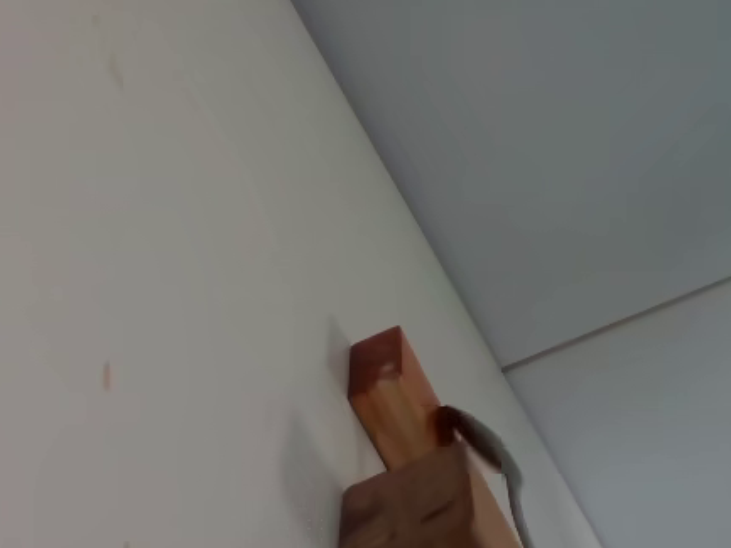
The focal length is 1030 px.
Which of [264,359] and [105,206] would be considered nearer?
[105,206]

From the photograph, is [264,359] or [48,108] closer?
[48,108]

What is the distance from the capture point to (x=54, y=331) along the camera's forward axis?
0.139 m

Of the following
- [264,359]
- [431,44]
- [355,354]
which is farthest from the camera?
[431,44]

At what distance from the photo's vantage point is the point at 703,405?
0.679 m

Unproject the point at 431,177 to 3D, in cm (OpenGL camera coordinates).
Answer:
(3.5, 5.1, -54.0)

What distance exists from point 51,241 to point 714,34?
427 mm

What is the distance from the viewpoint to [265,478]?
188 mm

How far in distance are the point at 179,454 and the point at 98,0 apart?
0.104 meters

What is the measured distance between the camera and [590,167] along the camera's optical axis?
0.544 m

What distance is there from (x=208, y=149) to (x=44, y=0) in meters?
0.062

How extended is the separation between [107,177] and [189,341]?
3.2 centimetres

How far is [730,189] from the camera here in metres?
0.563

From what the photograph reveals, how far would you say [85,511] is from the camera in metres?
0.128

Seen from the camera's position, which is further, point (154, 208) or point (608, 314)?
point (608, 314)

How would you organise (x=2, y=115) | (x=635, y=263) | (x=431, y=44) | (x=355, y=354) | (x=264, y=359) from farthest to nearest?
(x=635, y=263) → (x=431, y=44) → (x=355, y=354) → (x=264, y=359) → (x=2, y=115)

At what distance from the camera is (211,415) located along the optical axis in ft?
0.579

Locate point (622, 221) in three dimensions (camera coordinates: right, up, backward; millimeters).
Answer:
(143, 29, -571)

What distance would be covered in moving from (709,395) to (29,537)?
2.029 ft

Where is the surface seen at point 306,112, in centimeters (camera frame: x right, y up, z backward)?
(-2.2, 6.0, -38.3)

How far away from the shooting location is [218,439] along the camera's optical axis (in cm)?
17.5

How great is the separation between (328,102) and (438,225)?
140 millimetres

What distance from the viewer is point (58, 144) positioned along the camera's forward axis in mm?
165
